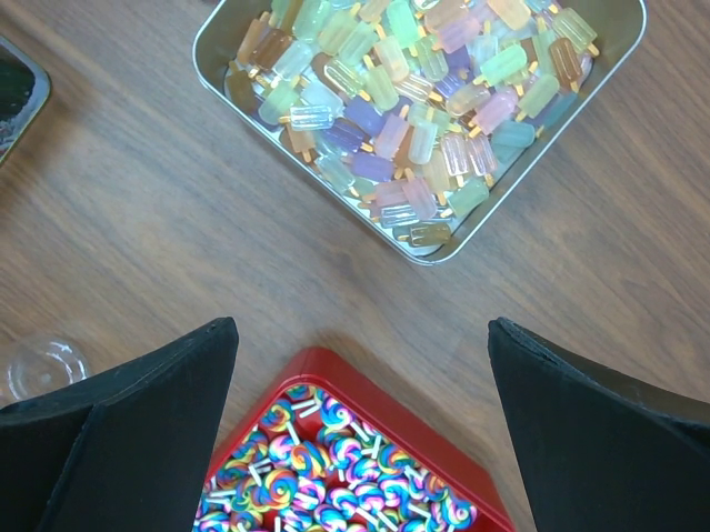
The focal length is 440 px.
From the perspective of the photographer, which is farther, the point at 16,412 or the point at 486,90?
the point at 486,90

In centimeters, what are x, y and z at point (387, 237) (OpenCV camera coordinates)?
(2.1, -1.9, 28.4)

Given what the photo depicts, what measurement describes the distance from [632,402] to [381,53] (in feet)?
0.84

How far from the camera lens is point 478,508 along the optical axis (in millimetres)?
259

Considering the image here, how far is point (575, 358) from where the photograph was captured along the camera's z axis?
0.351 feet

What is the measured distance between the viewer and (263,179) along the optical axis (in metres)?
0.30

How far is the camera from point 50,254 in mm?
307

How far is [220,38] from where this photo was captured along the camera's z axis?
0.824 ft

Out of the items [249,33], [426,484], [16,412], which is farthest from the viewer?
[426,484]

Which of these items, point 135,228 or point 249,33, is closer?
point 249,33

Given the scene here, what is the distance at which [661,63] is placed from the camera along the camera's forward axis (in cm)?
28.2

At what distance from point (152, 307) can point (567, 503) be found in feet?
0.95

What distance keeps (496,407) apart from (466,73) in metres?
0.23

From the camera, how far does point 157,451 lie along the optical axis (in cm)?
9.3

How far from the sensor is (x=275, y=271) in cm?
30.4

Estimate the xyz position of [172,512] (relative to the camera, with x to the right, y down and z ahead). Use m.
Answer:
(-0.043, 0.058, 0.101)

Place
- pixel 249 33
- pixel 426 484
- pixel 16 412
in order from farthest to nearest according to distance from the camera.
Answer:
pixel 426 484
pixel 249 33
pixel 16 412

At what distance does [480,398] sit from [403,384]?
57 millimetres

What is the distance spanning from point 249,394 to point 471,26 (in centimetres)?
28.9

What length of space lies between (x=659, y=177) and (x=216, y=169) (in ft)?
0.99

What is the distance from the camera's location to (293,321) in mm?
308

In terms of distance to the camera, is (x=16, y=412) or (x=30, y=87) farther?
(x=30, y=87)

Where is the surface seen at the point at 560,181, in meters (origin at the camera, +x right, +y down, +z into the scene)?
(0.139, -0.057, 0.293)
